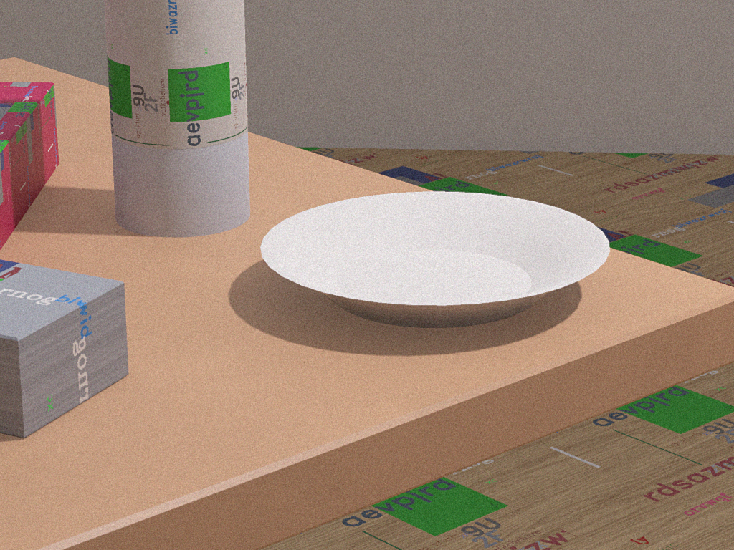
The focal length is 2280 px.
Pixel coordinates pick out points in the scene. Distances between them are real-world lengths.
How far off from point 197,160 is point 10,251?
0.291ft

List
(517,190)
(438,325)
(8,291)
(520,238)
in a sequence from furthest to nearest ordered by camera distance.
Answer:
1. (517,190)
2. (520,238)
3. (438,325)
4. (8,291)

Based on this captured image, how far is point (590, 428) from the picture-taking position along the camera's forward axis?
267.5 centimetres

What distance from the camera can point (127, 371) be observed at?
33.09 inches

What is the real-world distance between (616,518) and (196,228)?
1.523m

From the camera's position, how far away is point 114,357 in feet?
2.727

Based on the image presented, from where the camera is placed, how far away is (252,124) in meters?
3.775

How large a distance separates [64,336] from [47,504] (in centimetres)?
8.1

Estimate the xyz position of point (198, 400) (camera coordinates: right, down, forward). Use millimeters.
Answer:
(-61, 45, 819)

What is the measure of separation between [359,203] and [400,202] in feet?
0.059

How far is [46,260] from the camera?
965mm

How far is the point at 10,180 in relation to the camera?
3.255 ft

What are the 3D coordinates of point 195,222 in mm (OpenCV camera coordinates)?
(-74, -23, 990)

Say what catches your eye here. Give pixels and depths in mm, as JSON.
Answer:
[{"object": "plate", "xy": [435, 256], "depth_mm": 952}]

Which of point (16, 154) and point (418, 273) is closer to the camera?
point (418, 273)

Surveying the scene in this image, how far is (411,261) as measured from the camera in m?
0.947

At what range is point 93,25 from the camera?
3.745m

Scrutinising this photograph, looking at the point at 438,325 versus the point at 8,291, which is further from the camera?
the point at 438,325
